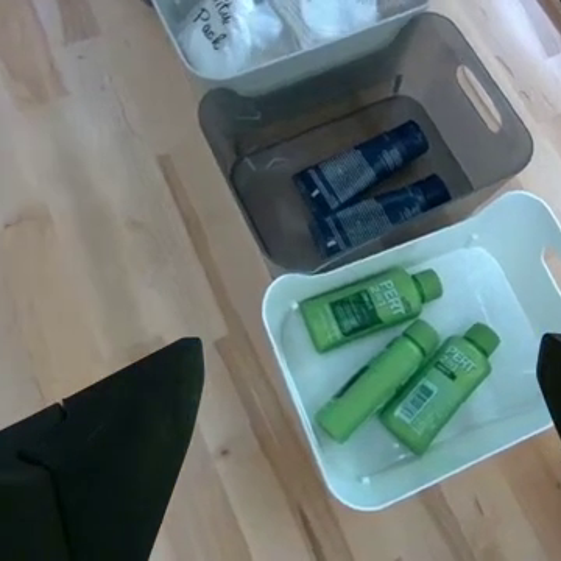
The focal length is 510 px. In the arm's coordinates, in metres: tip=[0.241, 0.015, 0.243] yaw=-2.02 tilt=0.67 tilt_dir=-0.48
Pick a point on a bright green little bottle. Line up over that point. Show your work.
Bright green little bottle: pixel (379, 303)
Where the gripper would land: (343, 414)
Error right in the picture ~ 0.025 m
Error up in the picture ~ 0.074 m
Picture right, in the arm's axes = (cos(yaw), sin(yaw)) = (cos(-2.02), sin(-2.02)) = (-0.434, -0.901)
Picture up, in the arm's axes = (-sin(yaw), cos(yaw)) = (0.901, -0.434)
Move = error right * picture right + error up * picture up = 0.025 * (-0.434, -0.901) + 0.074 * (0.901, -0.434) = (0.056, -0.055) m
Target = tip + move = (0.241, 0.015) + (0.056, -0.055) = (0.297, -0.040) m
Length of the move = sqrt(0.056**2 + (-0.055)**2) = 0.078 m
Lined up already (within 0.02 m)? 0.078 >= 0.02, so no
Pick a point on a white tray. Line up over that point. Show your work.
White tray: pixel (483, 254)
Where the gripper would land: (343, 414)
Error right in the picture ~ 0.111 m
Error up in the picture ~ 0.121 m
Picture right, in the arm's axes = (cos(yaw), sin(yaw)) = (cos(-2.02), sin(-2.02)) = (-0.434, -0.901)
Picture up, in the arm's axes = (-sin(yaw), cos(yaw)) = (0.901, -0.434)
Move = error right * picture right + error up * picture up = 0.111 * (-0.434, -0.901) + 0.121 * (0.901, -0.434) = (0.061, -0.153) m
Target = tip + move = (0.241, 0.015) + (0.061, -0.153) = (0.302, -0.138) m
Length of the move = sqrt(0.061**2 + (-0.153)**2) = 0.165 m
Lined up already (within 0.02 m)? 0.165 >= 0.02, so no
